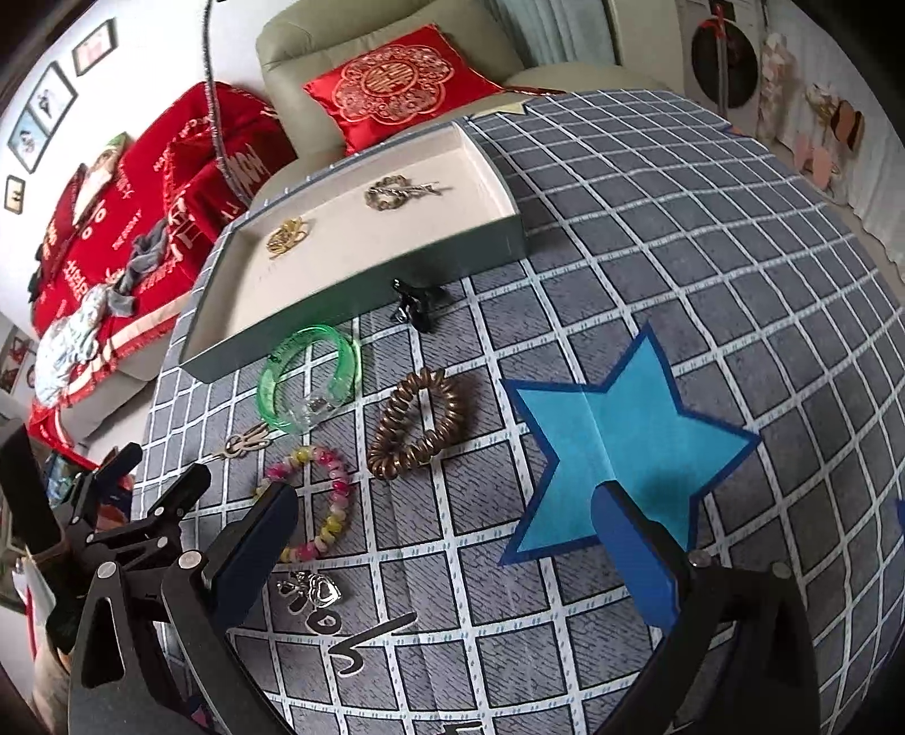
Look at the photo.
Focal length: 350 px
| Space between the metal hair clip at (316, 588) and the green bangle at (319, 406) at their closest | 0.080 m |
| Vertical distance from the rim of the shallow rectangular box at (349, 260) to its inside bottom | 0.031 m |
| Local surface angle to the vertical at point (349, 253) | 89° |
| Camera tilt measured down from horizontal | 55° |
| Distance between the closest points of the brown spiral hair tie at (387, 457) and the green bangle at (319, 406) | 0.032 m |
